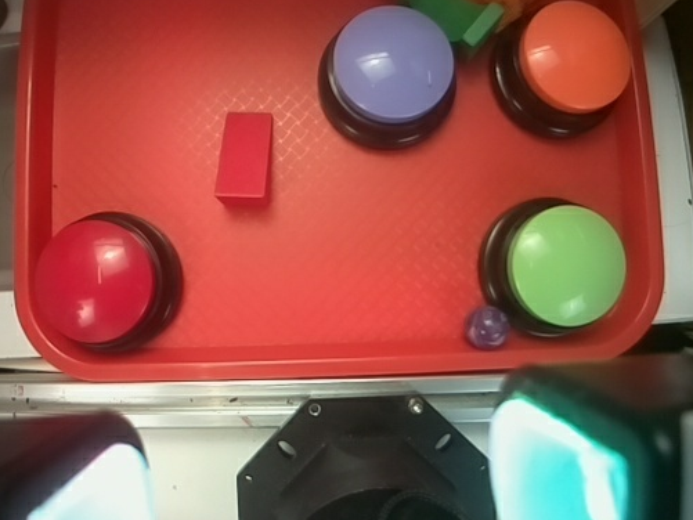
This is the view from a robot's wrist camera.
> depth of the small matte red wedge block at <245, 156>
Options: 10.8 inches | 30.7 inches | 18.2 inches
10.8 inches
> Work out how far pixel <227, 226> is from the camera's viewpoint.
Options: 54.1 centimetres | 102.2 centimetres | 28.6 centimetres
28.6 centimetres
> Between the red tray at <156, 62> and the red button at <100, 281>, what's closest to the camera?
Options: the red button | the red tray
the red button
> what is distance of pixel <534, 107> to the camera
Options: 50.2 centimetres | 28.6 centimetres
28.6 centimetres
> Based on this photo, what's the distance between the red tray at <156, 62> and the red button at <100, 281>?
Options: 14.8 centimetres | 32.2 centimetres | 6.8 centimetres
14.8 centimetres
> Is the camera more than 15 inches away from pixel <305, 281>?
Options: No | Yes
No
